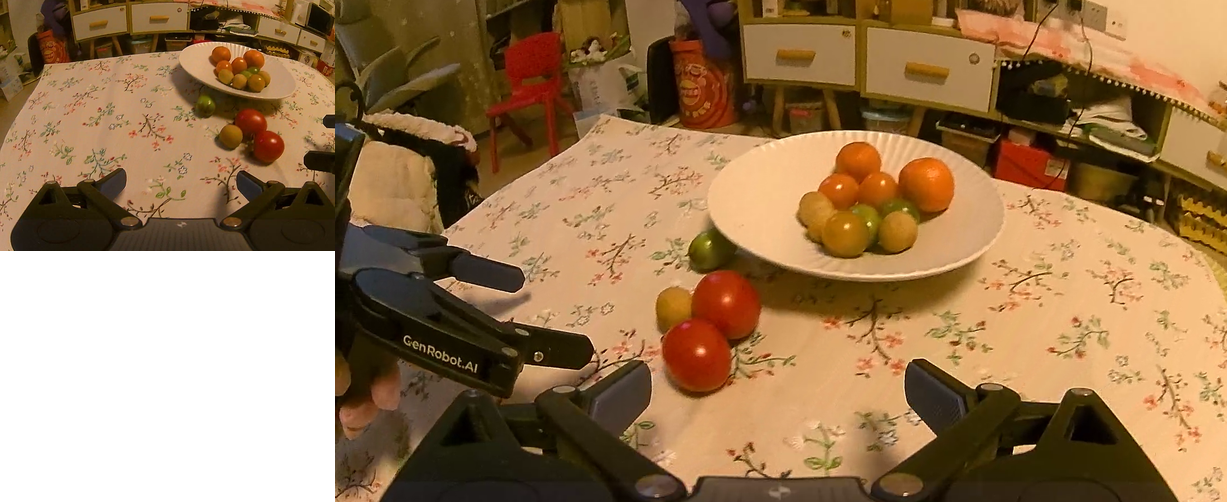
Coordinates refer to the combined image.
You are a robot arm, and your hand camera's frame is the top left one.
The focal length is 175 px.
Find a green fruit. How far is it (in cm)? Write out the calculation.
Position in the image: (205, 106)
Endpoints: (200, 116), (210, 97)
Apparent size = sqrt((210 - 200)**2 + (116 - 97)**2) = 21 px
Physical size ~ 2.8 cm
Depth = focal length * physical size / apparent size = 175 * 2.8 / 21 = 23.3 cm
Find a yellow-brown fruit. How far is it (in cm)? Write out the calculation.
Position in the image: (231, 136)
Endpoints: (224, 146), (237, 126)
Apparent size = sqrt((237 - 224)**2 + (146 - 126)**2) = 24 px
Physical size ~ 2.7 cm
Depth = focal length * physical size / apparent size = 175 * 2.7 / 24 = 19.7 cm
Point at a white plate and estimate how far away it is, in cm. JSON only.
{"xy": [198, 69], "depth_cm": 28.2}
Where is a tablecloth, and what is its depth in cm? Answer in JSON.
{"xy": [93, 116], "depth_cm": 22.2}
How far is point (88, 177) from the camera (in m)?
0.16
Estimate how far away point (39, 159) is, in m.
0.17
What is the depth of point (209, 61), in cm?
31.3
